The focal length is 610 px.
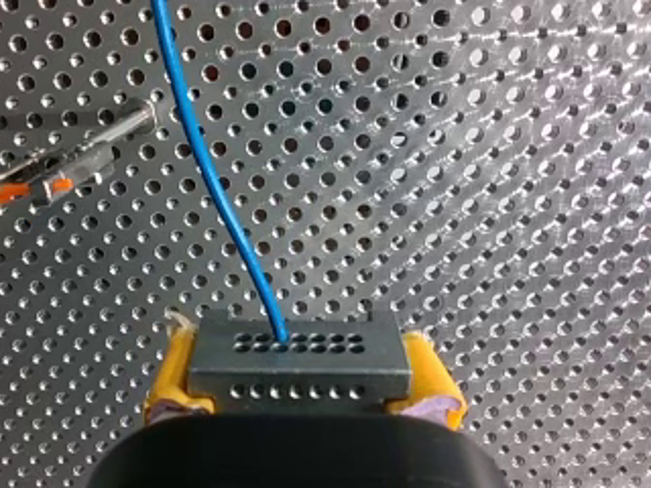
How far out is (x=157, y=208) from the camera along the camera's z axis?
350mm

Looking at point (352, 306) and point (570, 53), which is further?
point (352, 306)

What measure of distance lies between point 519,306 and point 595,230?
60mm

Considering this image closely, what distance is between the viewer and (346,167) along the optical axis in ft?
1.130

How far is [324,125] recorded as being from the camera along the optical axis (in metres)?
0.336

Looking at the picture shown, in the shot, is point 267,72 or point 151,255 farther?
point 151,255

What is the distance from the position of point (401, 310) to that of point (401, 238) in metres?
0.045

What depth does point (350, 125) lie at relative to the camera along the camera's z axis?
337 mm

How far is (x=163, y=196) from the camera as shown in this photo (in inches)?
13.69

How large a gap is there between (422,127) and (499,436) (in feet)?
0.697

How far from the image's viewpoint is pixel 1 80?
32.4cm

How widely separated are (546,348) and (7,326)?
0.337m

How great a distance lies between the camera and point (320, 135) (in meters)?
0.338

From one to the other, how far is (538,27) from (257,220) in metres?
0.179

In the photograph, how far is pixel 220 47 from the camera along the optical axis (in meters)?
0.321

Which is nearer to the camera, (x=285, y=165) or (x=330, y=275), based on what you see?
(x=285, y=165)

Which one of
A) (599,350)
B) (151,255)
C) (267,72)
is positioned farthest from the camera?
(599,350)

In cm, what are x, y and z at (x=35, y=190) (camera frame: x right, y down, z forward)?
(-8.5, -1.6, 17.7)

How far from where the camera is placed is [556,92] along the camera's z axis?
1.099 feet

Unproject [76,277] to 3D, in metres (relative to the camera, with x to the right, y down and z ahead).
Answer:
(-0.151, 0.020, 0.365)

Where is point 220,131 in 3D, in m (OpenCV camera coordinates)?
(-0.058, -0.062, 0.336)

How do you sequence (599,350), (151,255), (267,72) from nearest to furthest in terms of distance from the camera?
(267,72) → (151,255) → (599,350)

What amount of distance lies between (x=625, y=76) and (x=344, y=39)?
0.147 m
